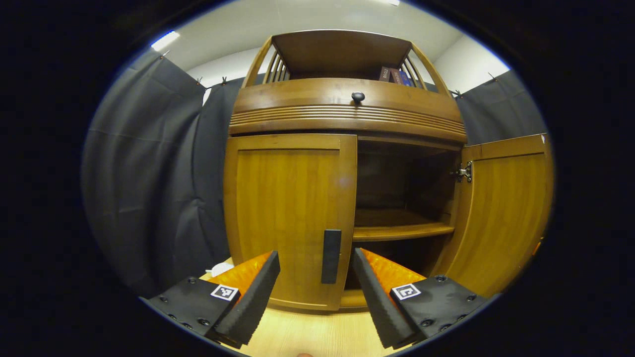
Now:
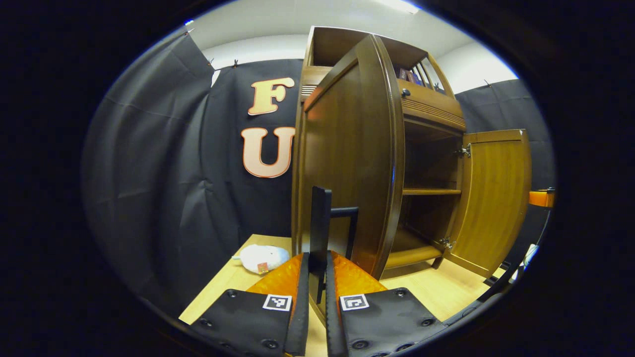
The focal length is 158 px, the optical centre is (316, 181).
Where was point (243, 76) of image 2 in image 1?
[230, 94]
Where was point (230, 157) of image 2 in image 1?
[220, 177]
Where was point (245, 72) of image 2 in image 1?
[231, 90]
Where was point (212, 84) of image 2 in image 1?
[203, 103]
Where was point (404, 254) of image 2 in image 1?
hidden
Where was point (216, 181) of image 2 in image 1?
[208, 200]
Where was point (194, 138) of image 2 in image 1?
[186, 159]
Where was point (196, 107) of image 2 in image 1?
[187, 128]
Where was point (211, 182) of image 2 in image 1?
[203, 200]
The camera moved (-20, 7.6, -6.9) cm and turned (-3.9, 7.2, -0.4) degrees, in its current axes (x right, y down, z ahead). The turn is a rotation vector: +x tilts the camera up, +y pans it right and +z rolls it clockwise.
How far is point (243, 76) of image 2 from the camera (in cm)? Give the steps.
Match in image 1: (230, 94)
Lens distortion: too large to triangulate
Depth ~ 82.3 cm
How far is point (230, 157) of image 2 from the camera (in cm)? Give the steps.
Match in image 1: (220, 177)
Lens distortion: too large to triangulate
Depth ~ 87.8 cm
